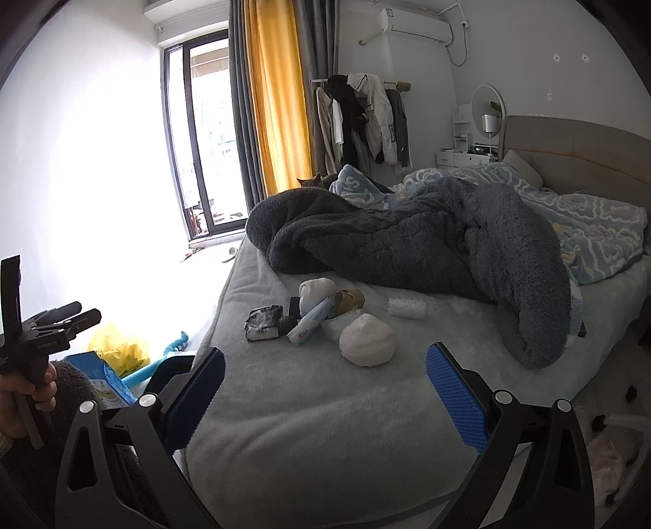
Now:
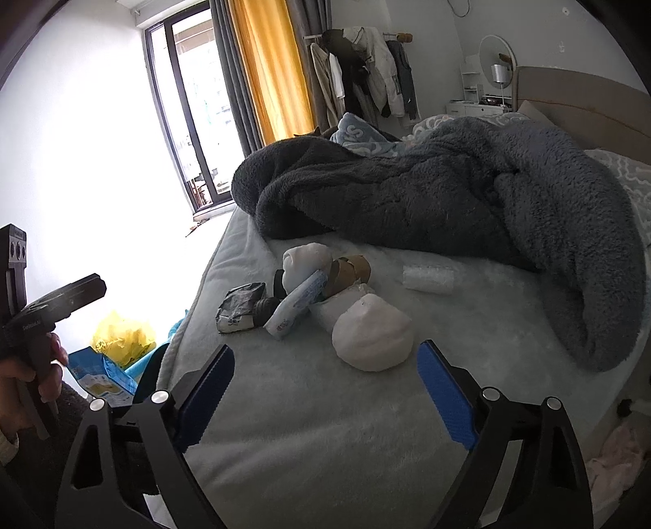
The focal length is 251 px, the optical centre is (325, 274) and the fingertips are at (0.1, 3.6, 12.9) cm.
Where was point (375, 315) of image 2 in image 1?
[370, 327]
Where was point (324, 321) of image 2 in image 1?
[332, 333]
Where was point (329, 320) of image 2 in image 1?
[336, 332]
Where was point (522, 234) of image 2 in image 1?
[480, 275]
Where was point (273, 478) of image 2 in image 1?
[297, 439]
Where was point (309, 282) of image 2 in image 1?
[322, 304]
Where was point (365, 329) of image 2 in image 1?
[363, 336]
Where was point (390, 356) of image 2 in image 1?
[380, 355]
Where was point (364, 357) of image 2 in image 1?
[361, 355]
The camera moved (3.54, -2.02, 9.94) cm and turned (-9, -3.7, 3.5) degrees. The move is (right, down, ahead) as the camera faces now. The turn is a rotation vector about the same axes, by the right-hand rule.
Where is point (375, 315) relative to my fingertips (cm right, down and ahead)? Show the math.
Same point in image 1: (370, 327)
Lens distortion: small
Without the rotation = (370, 327) rotated by (9, 3.7, -3.5) degrees = (388, 284)
Parallax in y = 284 - 315 = -31 px
Pixels from centre = 284 - 274 = 10 px
Depth = (focal length * move down - pixels from centre * move ahead) / parallax = (251 * (-2.02) - 10 * 9.94) / (-31) = (-507.02 - 99.4) / (-31) = -606.42 / (-31) = 19.6 cm
Right of the camera ≈ 4.0 cm
Down from the camera ≈ 3.3 cm
Offset = (right, down, depth) - fingertips = (4.0, 3.3, 19.6) - (0.1, 3.6, 12.9) = (3.9, -0.3, 6.7) cm
Between the fingers? no
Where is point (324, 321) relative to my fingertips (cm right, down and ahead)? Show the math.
Same point in image 1: (332, 333)
Lens distortion: small
Without the rotation = (332, 333) rotated by (9, 3.7, -3.5) degrees = (350, 292)
Parallax in y = 292 - 321 = -29 px
Pixels from centre = 292 - 274 = 18 px
Depth = (focal length * move down - pixels from centre * move ahead) / parallax = (251 * (-2.02) - 18 * 9.94) / (-29) = (-507.02 - 178.92) / (-29) = -685.94 / (-29) = 23.7 cm
Right of the camera = (x - centre x) * depth / focal length = (324 - 325) * 23.7 / 251 = -0.1 cm
Down from the camera = (y - centre y) * depth / focal length = (321 - 274) * 23.7 / 251 = 4.4 cm
Offset = (right, down, depth) - fingertips = (-0.1, 4.4, 23.7) - (0.1, 3.6, 12.9) = (-0.2, 0.8, 10.8) cm
Between the fingers? no
